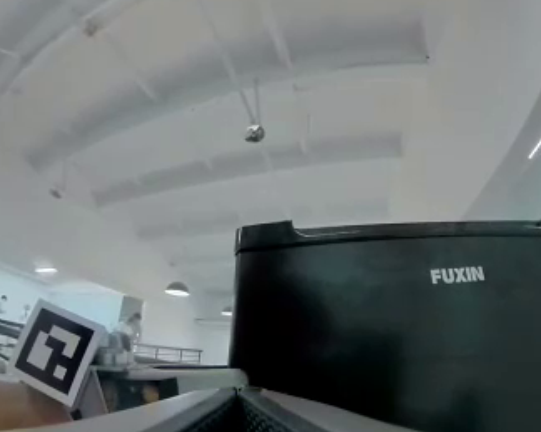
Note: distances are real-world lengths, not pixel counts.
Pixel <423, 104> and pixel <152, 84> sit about 10 ft from each other.
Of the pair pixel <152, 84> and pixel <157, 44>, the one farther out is pixel <152, 84>.
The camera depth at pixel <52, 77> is 7 ft.
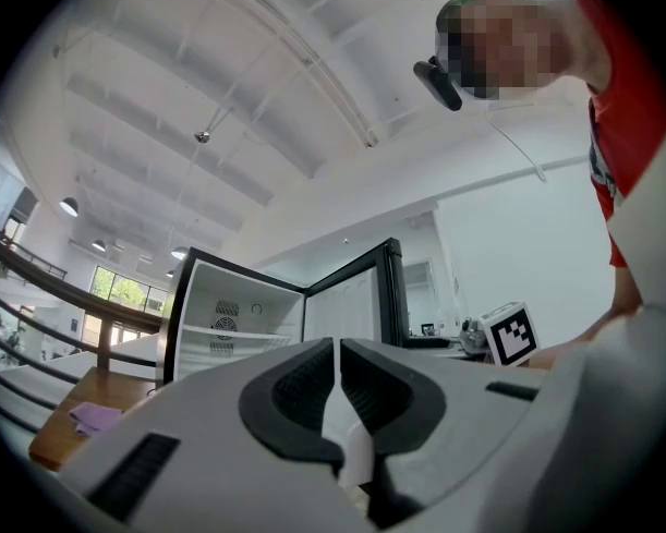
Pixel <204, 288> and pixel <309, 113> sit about 9 ft from each other.
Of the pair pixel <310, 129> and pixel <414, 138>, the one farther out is pixel <310, 129>.
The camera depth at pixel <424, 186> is 5 ft.
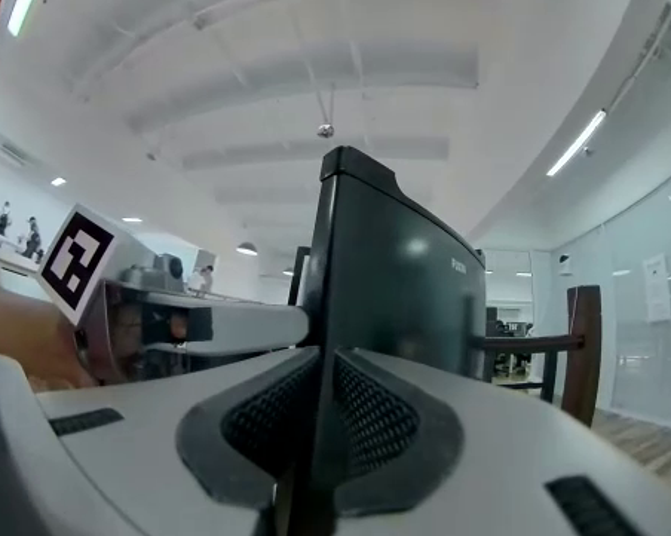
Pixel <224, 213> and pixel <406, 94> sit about 19 ft from each other.
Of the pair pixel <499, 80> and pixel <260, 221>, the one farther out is pixel <260, 221>.
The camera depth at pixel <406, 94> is 7 ft.
